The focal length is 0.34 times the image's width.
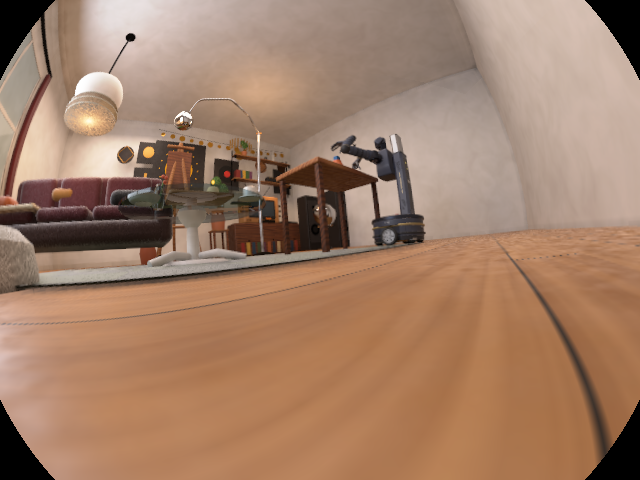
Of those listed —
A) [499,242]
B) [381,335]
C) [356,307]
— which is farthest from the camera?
[499,242]

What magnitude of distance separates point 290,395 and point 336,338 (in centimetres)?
5.4

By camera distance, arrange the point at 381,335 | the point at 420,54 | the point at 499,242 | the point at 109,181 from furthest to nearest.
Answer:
1. the point at 420,54
2. the point at 109,181
3. the point at 499,242
4. the point at 381,335

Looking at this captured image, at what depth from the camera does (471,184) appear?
3028 mm

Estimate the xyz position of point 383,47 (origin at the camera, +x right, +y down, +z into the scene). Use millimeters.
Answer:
(1063, -3222, 2477)

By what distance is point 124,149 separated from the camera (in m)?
2.827

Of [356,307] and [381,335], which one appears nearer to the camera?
[381,335]

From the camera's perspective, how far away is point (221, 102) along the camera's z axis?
140.81 inches

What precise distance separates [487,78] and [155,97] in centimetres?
615.5

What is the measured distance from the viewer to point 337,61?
2875mm

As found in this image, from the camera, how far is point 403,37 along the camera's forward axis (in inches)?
85.98

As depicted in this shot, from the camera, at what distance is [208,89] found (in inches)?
120.72

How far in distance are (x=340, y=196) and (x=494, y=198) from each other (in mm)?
2684

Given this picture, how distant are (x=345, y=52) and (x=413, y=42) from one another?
119.2 cm

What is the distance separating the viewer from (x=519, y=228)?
2457 mm

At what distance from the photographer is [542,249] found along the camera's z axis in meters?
0.282

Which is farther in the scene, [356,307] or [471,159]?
[471,159]

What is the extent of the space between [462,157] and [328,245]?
3.235 meters

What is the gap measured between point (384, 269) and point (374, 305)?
233mm

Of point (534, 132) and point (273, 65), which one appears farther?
point (273, 65)

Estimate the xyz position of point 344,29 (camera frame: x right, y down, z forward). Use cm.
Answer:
(36.9, -317.1, 212.8)

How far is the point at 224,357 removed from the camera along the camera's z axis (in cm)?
9.2

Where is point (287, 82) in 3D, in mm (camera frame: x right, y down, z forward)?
(-627, -3039, 3359)
